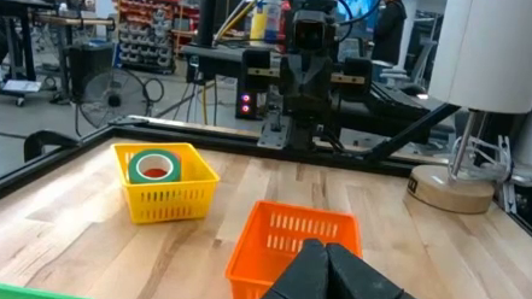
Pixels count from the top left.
How far away along the pointing direction is the green roll at (155, 165) from the gripper fingertips, in centimetres? Format: JSON
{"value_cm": 37.7}
Side offset from my fingertips to the green roll at (155, 165), in centimetres? Format: JSON Use signs: + is left.
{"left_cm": 18.1}
